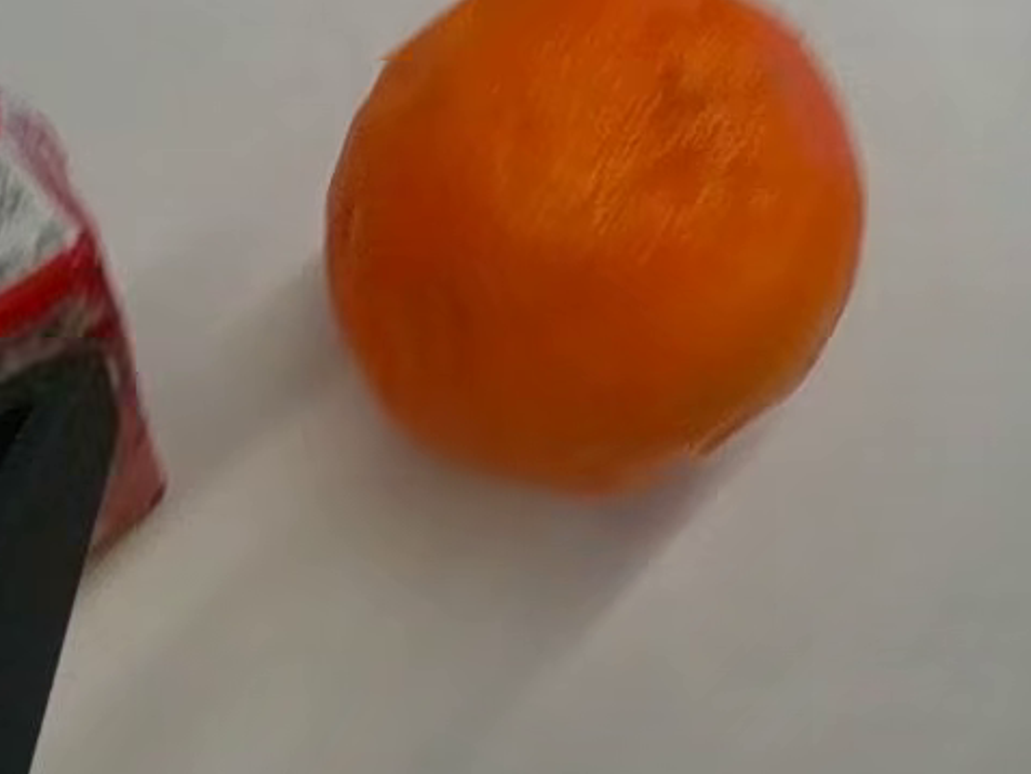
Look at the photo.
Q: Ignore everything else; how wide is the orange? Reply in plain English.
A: Around 3.0 inches across.
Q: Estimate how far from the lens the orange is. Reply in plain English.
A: Roughly 6.7 inches.
